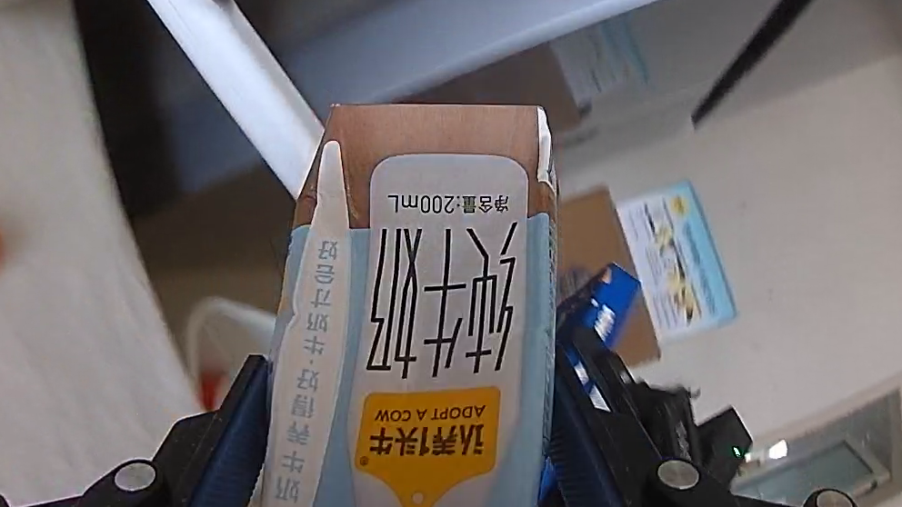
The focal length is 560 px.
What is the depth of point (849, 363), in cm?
210.3
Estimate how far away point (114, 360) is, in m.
0.251
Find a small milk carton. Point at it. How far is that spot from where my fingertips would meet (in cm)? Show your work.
Where the fingertips would meet: at (406, 374), depth ≈ 13.1 cm
Small milk carton: at (415, 323), depth ≈ 10.3 cm
Ahead = object depth - fingertip depth = 10.3 - 13.1 = -2.8 cm
Right of the fingertips ≈ 0.2 cm
Down from the fingertips ≈ -1.7 cm
Straight-line distance = √(ahead² + right² + down²) = √((-2.8)² + 0.2² + (-1.7)²) = 3.3 cm
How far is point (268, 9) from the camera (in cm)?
40.7
